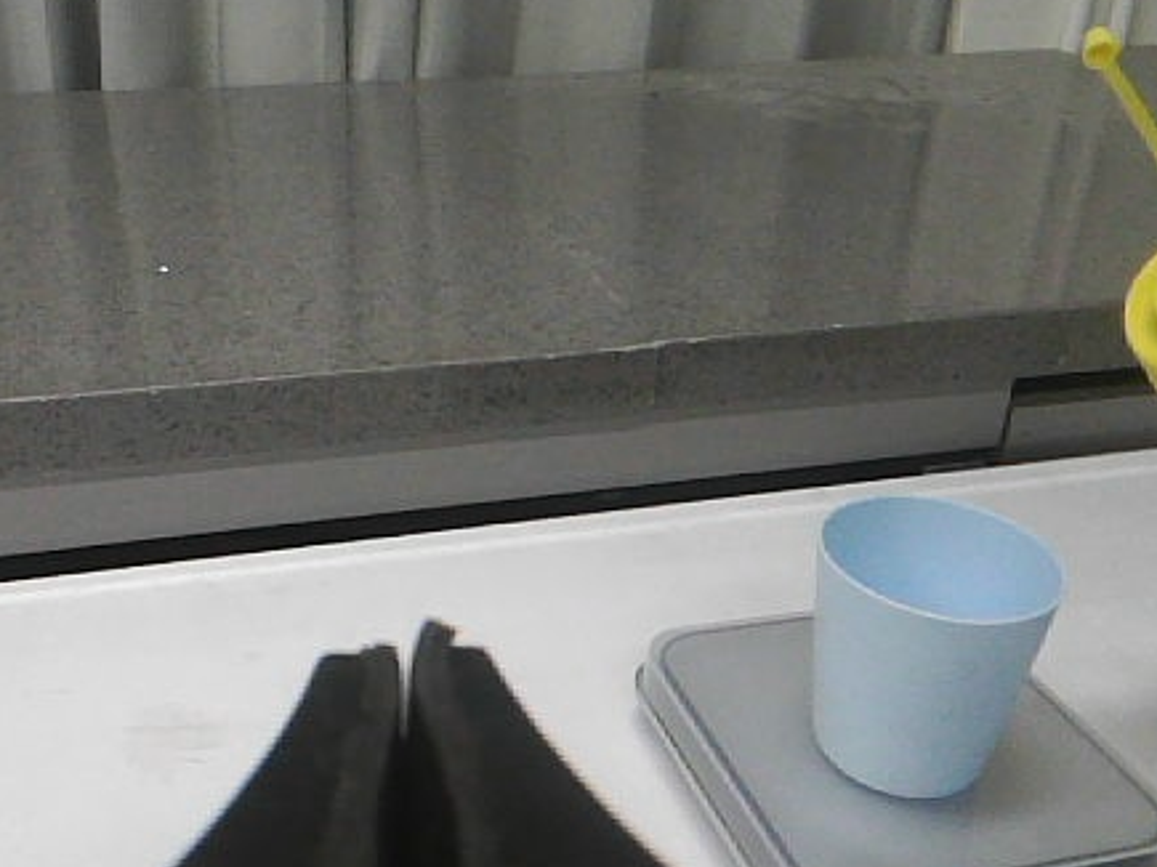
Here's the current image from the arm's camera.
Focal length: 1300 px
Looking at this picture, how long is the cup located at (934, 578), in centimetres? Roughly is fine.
10 cm

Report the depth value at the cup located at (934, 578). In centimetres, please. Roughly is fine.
45 cm

